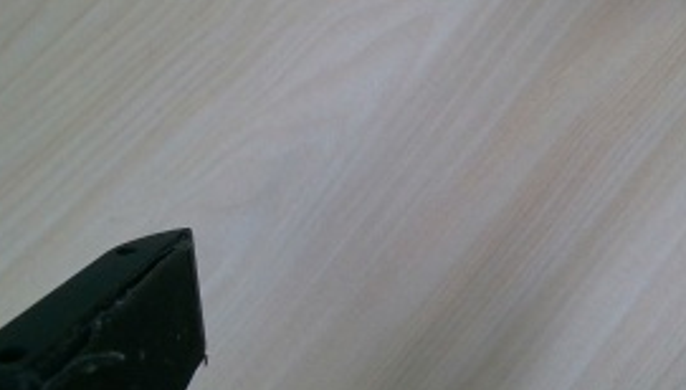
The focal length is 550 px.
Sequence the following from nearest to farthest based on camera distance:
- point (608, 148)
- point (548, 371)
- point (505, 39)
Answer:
point (548, 371), point (608, 148), point (505, 39)

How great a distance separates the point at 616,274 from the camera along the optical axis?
0.18m

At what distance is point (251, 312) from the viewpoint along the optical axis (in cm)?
20.2

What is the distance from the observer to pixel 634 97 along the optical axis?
20.4 cm

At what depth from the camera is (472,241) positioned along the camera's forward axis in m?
0.20

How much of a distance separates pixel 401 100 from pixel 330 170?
0.04 metres

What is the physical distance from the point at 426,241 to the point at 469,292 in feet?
0.08

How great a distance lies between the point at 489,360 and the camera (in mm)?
183

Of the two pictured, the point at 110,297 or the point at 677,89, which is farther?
the point at 677,89

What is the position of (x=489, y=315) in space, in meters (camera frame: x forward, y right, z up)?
(0.188, 0.052, -0.043)

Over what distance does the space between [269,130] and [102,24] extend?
0.09 m

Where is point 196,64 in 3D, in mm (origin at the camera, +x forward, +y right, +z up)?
(238, -59, 53)

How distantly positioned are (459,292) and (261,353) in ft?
0.24

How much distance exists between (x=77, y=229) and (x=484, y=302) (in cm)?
15.6

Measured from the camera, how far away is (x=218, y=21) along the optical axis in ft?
0.80

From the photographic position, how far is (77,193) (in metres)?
0.23

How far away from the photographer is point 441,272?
0.20 metres

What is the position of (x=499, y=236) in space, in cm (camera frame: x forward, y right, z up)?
(19.6, 5.8, -1.5)

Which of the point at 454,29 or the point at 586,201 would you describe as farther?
the point at 454,29

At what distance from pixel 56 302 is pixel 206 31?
19.0 cm

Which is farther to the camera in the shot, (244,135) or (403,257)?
(244,135)

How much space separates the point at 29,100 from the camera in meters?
0.24

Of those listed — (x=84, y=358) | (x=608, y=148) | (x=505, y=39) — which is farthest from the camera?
(x=505, y=39)
